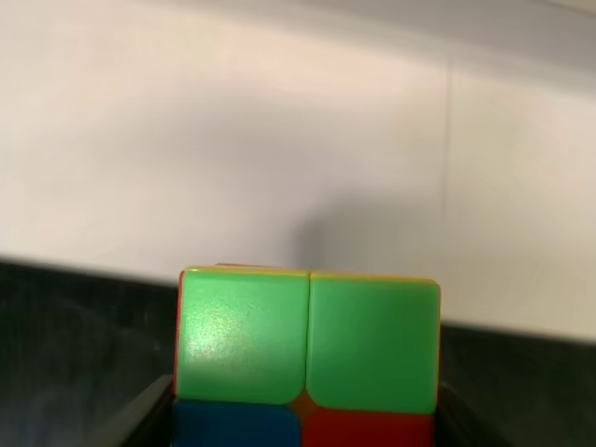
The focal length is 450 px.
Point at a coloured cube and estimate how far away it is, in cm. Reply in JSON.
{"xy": [373, 315], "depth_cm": 8.1}
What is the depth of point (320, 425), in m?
0.08
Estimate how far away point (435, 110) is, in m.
0.23
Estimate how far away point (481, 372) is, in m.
0.29
